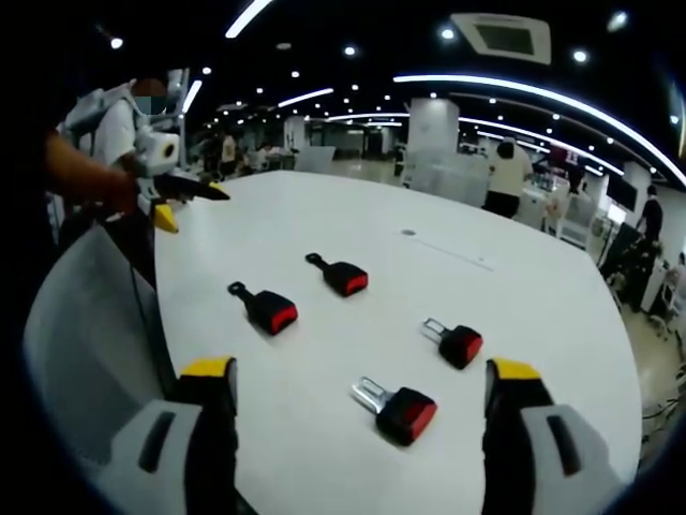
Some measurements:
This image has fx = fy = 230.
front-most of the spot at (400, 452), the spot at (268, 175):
the spot at (400, 452)
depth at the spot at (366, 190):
110.3 cm
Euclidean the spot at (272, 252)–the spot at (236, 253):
9.0 cm
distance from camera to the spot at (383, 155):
582.3 cm
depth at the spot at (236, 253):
47.5 cm
